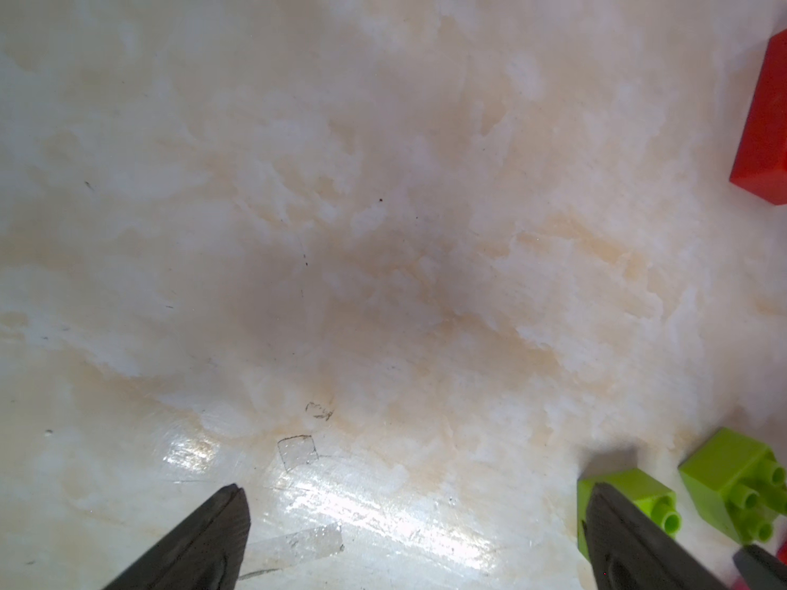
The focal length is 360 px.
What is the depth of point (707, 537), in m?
0.17
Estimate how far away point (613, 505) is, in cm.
8.9
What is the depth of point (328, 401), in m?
0.13
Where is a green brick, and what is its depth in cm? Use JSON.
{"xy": [735, 475], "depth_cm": 15.2}
